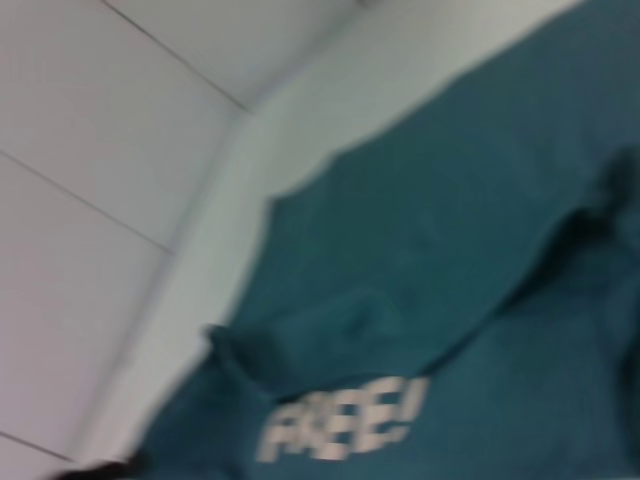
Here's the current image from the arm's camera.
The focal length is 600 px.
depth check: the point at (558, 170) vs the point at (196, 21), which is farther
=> point at (196, 21)
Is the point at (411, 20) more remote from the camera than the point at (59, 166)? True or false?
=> false
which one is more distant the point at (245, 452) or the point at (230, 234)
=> point at (230, 234)
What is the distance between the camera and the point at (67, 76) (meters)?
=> 1.080
